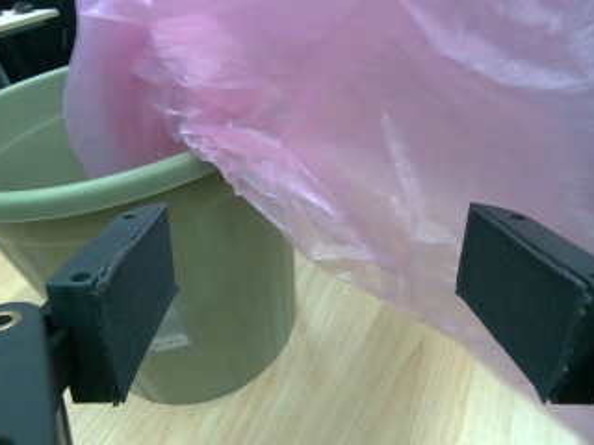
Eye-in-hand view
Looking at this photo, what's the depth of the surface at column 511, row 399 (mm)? approximately 270 mm
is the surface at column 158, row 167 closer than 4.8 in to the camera no
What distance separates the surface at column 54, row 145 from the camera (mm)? approximately 296 mm
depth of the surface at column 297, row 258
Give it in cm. approximately 39.6 cm
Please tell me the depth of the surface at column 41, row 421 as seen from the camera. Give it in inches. approximately 1.9 in
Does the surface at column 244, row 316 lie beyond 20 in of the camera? no
